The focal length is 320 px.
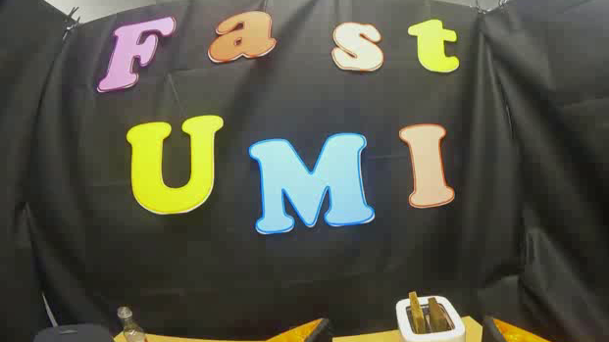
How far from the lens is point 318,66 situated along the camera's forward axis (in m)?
1.031

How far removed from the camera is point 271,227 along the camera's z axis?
0.942 m

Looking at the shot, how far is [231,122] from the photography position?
0.977 meters

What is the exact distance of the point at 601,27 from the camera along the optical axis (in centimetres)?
50.5

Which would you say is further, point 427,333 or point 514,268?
point 514,268

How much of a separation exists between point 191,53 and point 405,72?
2.563 ft

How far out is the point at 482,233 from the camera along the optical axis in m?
0.966

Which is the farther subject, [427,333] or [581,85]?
[581,85]

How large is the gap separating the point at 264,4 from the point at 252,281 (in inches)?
43.14

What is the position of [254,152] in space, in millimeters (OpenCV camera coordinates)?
(-158, -65, 972)

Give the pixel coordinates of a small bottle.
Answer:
(135, 339)

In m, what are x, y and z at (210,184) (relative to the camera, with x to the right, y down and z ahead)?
(-0.291, 0.041, 0.931)

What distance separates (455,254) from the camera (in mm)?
973

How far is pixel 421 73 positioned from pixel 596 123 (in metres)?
0.656

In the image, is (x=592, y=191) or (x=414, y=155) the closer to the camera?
(x=592, y=191)

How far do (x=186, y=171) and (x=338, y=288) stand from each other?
2.049ft

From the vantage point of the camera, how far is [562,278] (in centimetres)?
69.8

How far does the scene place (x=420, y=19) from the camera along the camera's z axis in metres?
1.105
